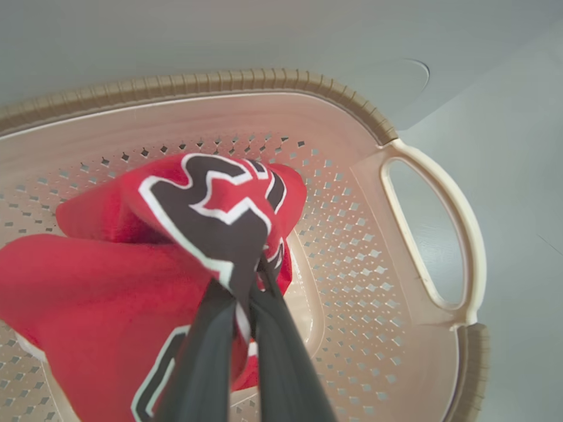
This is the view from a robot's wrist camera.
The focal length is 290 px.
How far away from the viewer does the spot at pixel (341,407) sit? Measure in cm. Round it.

About 17 cm

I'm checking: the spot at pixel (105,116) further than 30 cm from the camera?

No

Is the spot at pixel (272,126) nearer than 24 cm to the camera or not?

Yes

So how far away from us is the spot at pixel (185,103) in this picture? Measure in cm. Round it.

About 16 cm

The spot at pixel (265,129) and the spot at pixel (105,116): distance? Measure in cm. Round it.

About 10 cm

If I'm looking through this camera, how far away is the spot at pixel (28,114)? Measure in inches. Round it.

About 5 in

